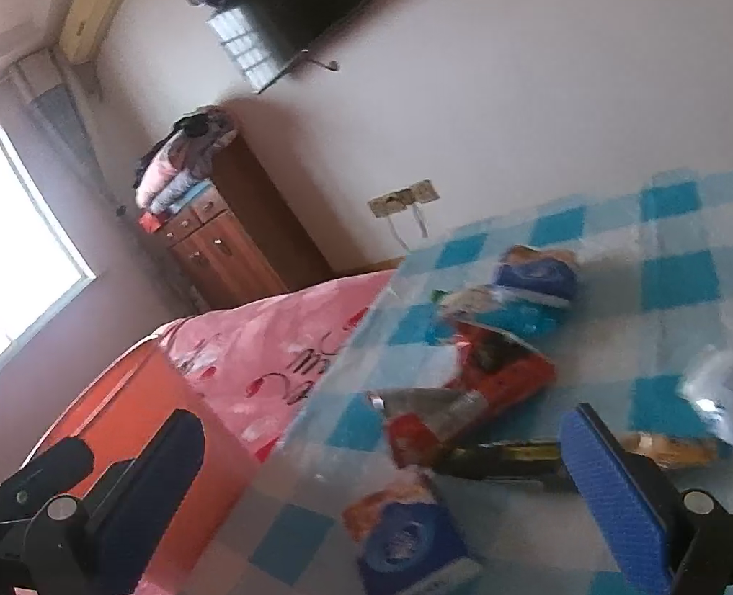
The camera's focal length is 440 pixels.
Q1. As seen in the photo, which lies farther from the camera: the spot at [91, 217] or the spot at [168, 441]? Reply in plain English.
A1. Of the spot at [91, 217] and the spot at [168, 441], the one sitting further away is the spot at [91, 217].

Q2. Distance from the spot at [300, 460] to the spot at [91, 217], in meters? A rough figure will do. Reply in plain English.
A2. The segment joining the spot at [91, 217] and the spot at [300, 460] has a length of 2.76 meters.

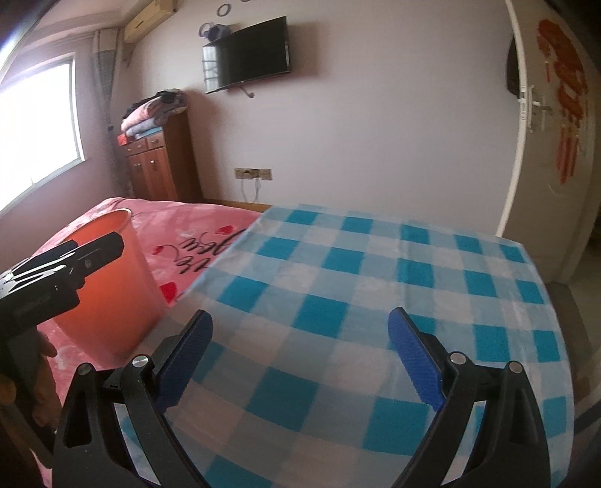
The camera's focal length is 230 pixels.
Q3. As seen in the photo, which lies farther from the camera: the spot at [305, 86] or the spot at [269, 180]? Reply in plain English.
A3. Of the spot at [305, 86] and the spot at [269, 180], the one sitting further away is the spot at [269, 180].

Q4. Distance from the spot at [473, 306] to the spot at [305, 86], in meters? A rough figure will do. Reply in plain English.
A4. The segment joining the spot at [305, 86] and the spot at [473, 306] has a length of 1.44 meters.

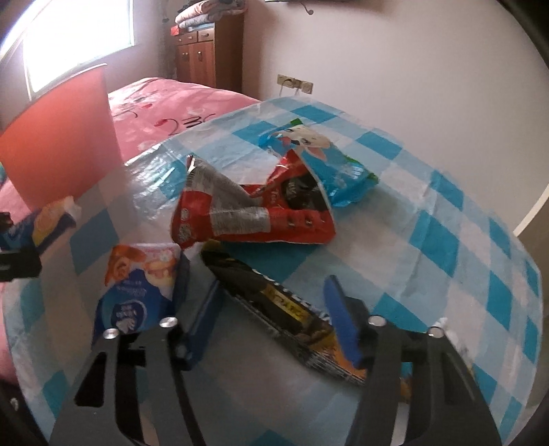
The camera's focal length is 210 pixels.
Q5. As seen in the photo, which lies farther from the camera: the spot at [441, 217] or the spot at [401, 310]? Reply in plain English.
A5. Of the spot at [441, 217] and the spot at [401, 310], the one sitting further away is the spot at [441, 217].

Q6. Distance from the spot at [441, 174] to the spot at [347, 389], in meters? A rough figure will do. Reply in plain English.
A6. The segment joining the spot at [347, 389] and the spot at [441, 174] has a length of 0.29 meters.

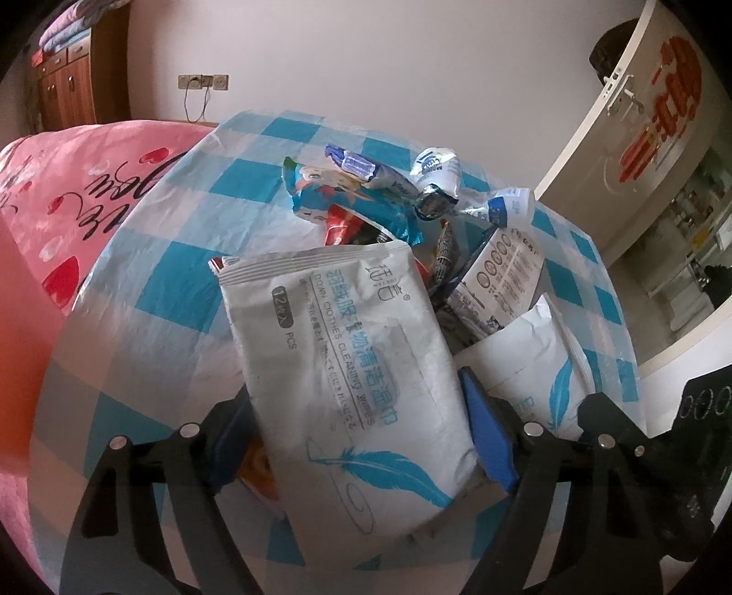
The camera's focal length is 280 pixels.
Q7. As seen in the photo, which lies farther from the camera: the spot at [351, 82] or the spot at [223, 118]? Reply in plain English.
A7. Of the spot at [351, 82] and the spot at [223, 118], the one sitting further away is the spot at [223, 118].

Q8. Distance from the spot at [351, 82] to the spot at [487, 129], in meters? A rough figure will do. Reply in plain English.
A8. The segment joining the spot at [487, 129] and the spot at [351, 82] has a length of 0.66 meters.

